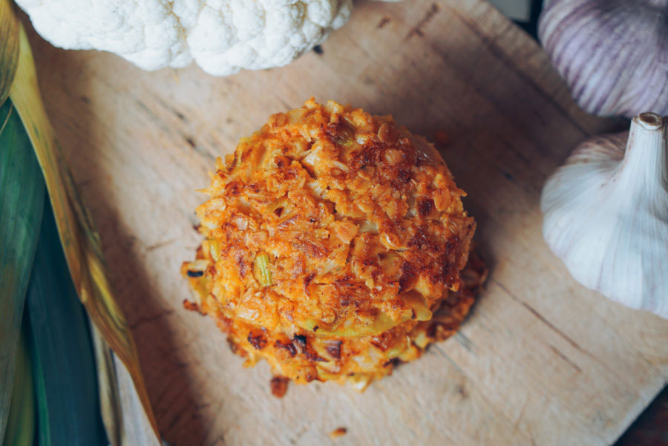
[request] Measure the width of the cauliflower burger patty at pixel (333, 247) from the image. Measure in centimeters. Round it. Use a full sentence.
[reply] For the cauliflower burger patty at pixel (333, 247), the width is 9 centimeters.
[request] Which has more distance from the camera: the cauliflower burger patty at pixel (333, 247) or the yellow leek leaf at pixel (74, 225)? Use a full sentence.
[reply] Between the yellow leek leaf at pixel (74, 225) and the cauliflower burger patty at pixel (333, 247), the object deeper in the scene is the yellow leek leaf.
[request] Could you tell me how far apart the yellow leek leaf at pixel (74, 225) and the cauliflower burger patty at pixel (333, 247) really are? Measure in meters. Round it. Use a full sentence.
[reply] The yellow leek leaf at pixel (74, 225) and the cauliflower burger patty at pixel (333, 247) are 0.10 meters apart.
